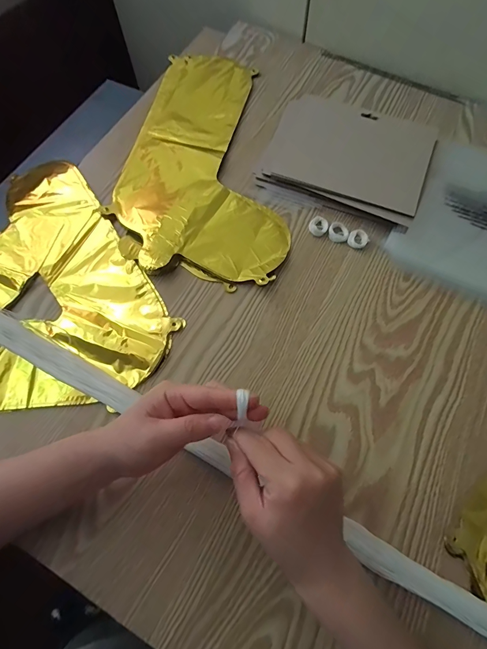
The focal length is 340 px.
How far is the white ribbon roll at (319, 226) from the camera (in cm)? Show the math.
Edges: (318, 215), (318, 237)
Physical size ≈ 2.8 cm
Apparent size = 237 - 215 = 22 px
Depth = focal length * physical size / apparent size = 340 * 2.8 / 22 = 43.3 cm
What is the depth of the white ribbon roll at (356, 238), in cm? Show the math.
Edges: (347, 239), (369, 239)
Physical size ≈ 2.8 cm
Apparent size = 369 - 347 = 22 px
Depth = focal length * physical size / apparent size = 340 * 2.8 / 22 = 43.3 cm
